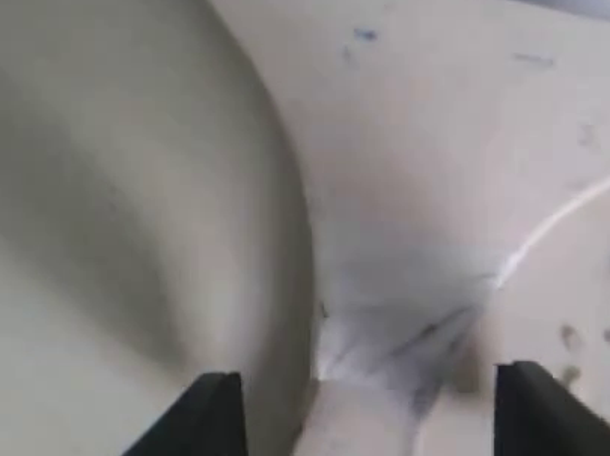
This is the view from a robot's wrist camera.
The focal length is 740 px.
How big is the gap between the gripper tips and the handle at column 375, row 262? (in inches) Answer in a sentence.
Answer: I'd put it at 1.0 inches.
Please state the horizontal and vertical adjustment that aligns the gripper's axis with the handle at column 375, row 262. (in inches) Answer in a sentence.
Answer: It's 0.1 inches to the right and 1.0 inches up in the gripper's frame.
